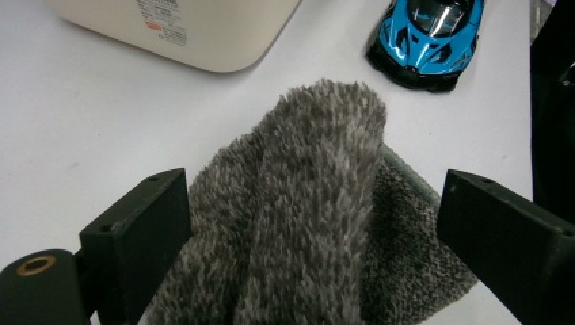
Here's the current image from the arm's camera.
the fuzzy grey cloth at (319, 224) depth value (centimetres): 8.0
distance camera to point (224, 141) (centimetres): 17.9
point (292, 210) camera range (centimetres): 8.7
